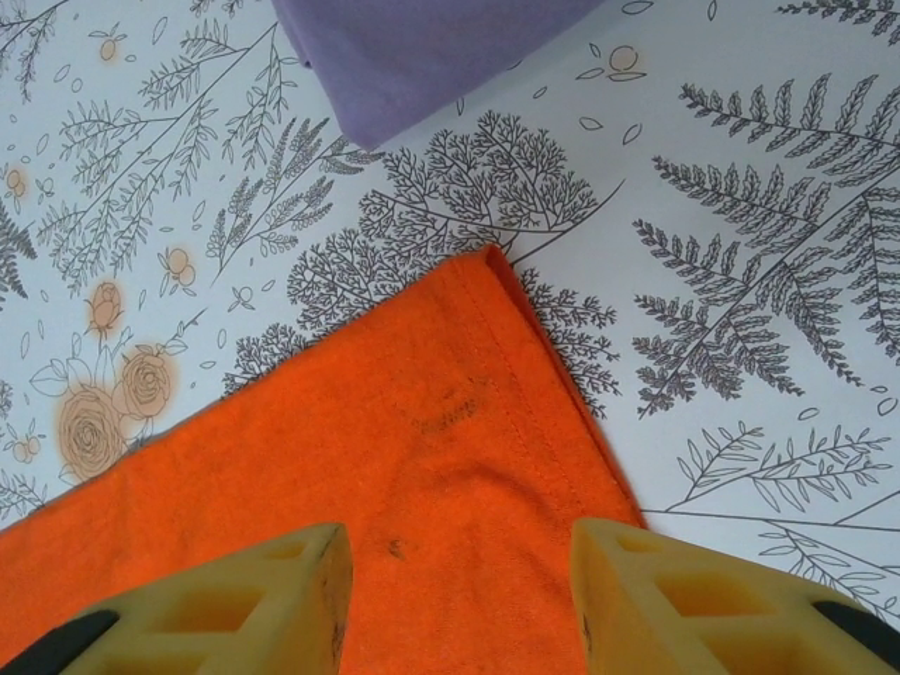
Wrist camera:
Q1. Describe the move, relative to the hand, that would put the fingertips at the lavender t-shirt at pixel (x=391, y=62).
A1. 19 mm to the left; 77 mm up; 111 mm forward.

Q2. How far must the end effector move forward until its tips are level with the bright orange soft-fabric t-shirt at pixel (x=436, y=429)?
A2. Roughly 76 mm.

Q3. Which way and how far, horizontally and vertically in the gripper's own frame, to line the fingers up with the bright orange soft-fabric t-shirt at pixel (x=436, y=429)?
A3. 6 mm to the left; 29 mm down.

